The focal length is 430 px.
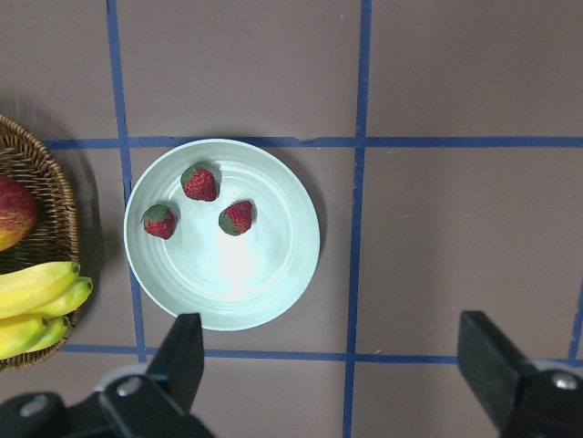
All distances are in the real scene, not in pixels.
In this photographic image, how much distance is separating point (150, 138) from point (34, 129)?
0.402 ft

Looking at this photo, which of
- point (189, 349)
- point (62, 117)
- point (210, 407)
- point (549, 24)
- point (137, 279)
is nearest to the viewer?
point (189, 349)

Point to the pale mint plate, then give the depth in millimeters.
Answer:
(273, 293), 453 millimeters

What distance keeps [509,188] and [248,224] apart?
0.26 m

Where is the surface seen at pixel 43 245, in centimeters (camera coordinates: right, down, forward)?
(-27.3, 3.0, 45.5)

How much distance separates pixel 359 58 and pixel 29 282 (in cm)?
36.0

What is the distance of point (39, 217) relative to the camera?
44.5 centimetres

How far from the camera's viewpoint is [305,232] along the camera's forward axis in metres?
0.43

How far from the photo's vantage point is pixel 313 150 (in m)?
0.42

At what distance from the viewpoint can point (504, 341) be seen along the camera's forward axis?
12.1cm

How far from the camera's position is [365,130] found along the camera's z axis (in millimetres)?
418

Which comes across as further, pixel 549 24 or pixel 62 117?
pixel 62 117

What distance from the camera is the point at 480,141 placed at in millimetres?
414

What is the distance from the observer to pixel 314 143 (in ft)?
1.39

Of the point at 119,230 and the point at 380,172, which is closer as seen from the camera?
the point at 380,172

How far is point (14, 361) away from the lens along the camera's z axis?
46.9 centimetres

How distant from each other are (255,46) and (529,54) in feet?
0.84

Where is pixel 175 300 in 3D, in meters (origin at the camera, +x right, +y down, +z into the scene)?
(-0.132, 0.089, 0.456)
